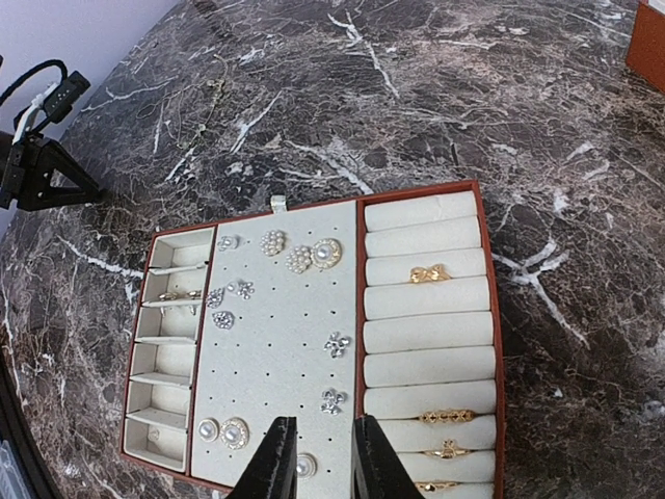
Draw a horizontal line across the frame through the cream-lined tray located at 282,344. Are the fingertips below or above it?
below
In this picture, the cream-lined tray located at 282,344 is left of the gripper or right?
left
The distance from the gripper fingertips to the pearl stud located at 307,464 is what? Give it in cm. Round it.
6 centimeters
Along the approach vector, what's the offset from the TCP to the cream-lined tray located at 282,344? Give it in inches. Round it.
3 inches
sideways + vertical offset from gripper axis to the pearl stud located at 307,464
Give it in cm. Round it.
left 1 centimeter and down 6 centimeters
